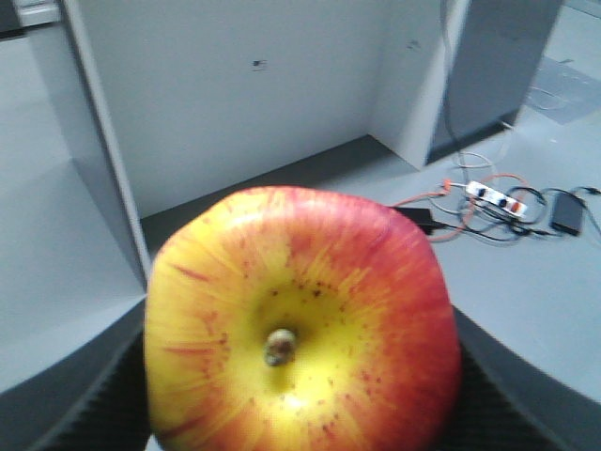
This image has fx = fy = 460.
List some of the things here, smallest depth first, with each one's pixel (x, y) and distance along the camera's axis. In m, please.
- black power adapter: [423, 217], 1.611 m
- white power strip: [514, 207], 1.691 m
- black power adapter: [567, 213], 1.708 m

